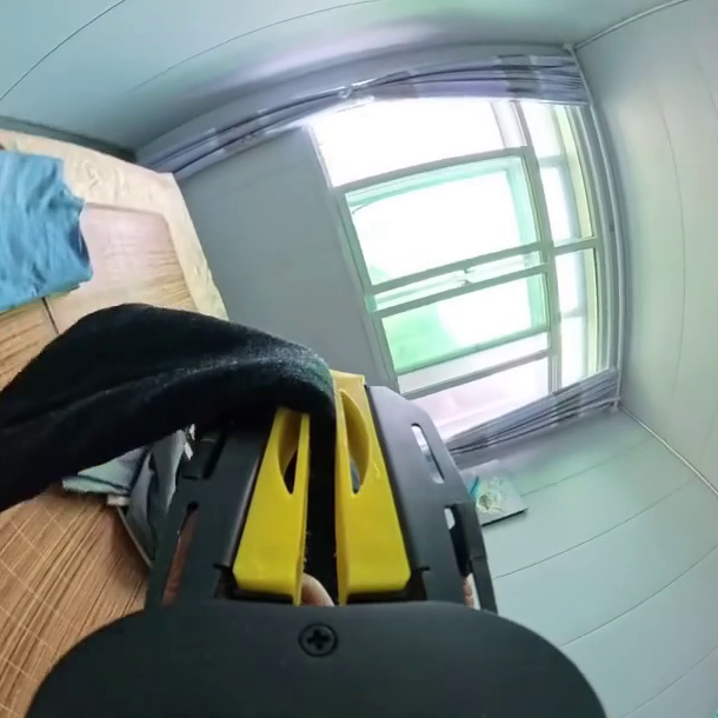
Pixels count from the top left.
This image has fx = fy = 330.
What depth does the camera see the spot at (234, 286) at (m)? Number only.
=> 2.18
Compute the depth of the spot at (559, 266) in camera coordinates. Report lengths in m. Number only.
=> 2.54
What distance is there between the spot at (401, 221) and the spot at (265, 323) (m)? Number only.
=> 1.22
Calculate the distance from the spot at (234, 286) to the spot at (351, 180). Report lengths in m. Number only.
=> 1.09
Estimate depth: the spot at (351, 180). Report lengths in m. Number only.
=> 2.13
What's the z-distance of the spot at (585, 578) from the camera (m)? Number only.
=> 1.65
How much distance separates the camera from the spot at (240, 198) (m)? Number only.
=> 1.98
